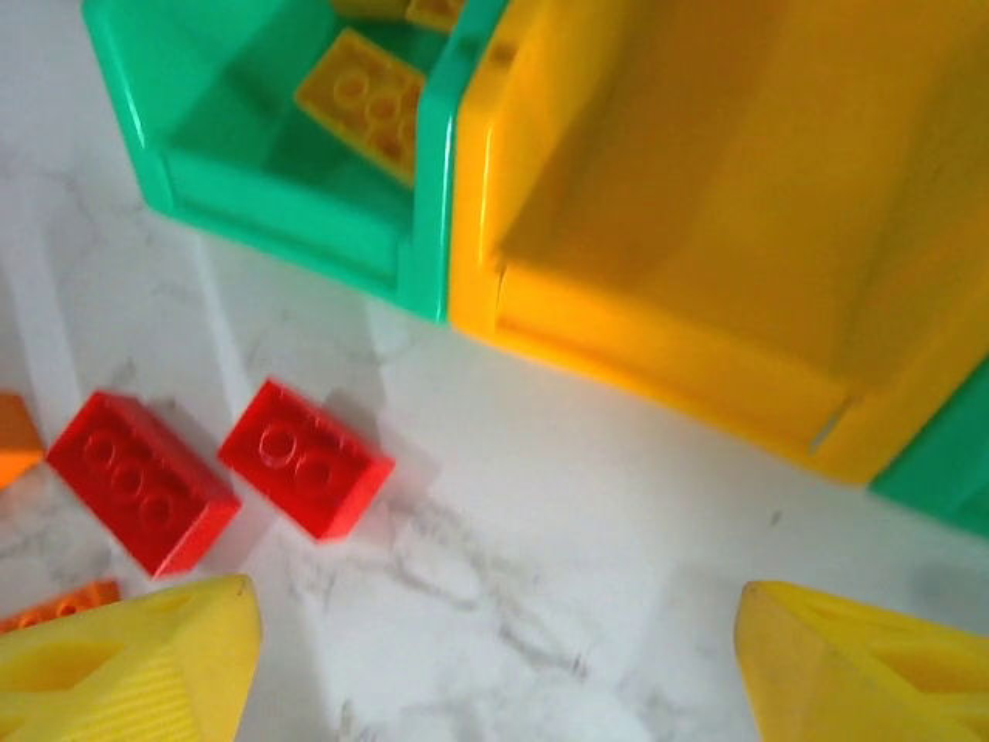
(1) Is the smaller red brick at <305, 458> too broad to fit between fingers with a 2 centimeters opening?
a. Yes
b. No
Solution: a
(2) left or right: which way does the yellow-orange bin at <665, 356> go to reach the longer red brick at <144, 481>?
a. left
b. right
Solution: a
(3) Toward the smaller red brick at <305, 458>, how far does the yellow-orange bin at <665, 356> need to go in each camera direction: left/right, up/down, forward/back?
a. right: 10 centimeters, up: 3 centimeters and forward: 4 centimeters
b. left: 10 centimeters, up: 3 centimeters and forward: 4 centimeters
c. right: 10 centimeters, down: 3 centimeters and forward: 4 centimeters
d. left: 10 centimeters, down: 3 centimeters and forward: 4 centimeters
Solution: d
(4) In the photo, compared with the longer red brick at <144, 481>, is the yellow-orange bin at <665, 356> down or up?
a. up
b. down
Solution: a
